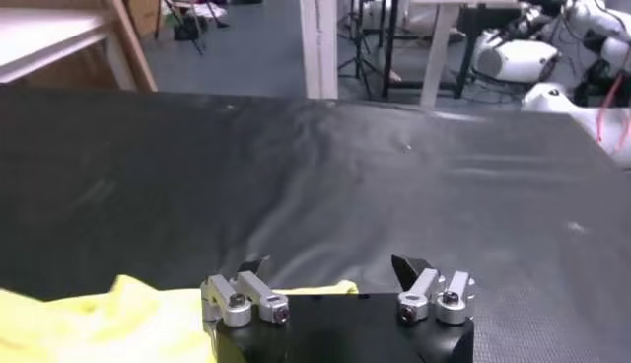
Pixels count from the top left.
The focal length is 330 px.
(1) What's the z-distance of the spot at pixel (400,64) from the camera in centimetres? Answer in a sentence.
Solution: The camera is separated from the spot at pixel (400,64) by 270.9cm.
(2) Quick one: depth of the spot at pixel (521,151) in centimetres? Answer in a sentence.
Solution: The distance between the lens and the spot at pixel (521,151) is 40.6cm.
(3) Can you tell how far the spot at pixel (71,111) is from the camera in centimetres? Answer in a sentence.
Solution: The spot at pixel (71,111) lies at roughly 54.0cm from the camera.
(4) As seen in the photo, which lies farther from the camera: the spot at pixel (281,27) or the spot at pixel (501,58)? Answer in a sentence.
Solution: Between the spot at pixel (281,27) and the spot at pixel (501,58), the object deeper in the scene is the spot at pixel (281,27).
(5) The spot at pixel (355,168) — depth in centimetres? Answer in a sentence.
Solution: The camera is separated from the spot at pixel (355,168) by 39.4cm.
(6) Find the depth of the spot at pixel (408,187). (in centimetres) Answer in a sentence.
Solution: The spot at pixel (408,187) appears at a camera distance of 36.4cm.
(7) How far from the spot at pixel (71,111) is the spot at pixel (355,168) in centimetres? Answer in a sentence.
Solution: The spot at pixel (71,111) lies at a distance from the spot at pixel (355,168) of about 49.3cm.
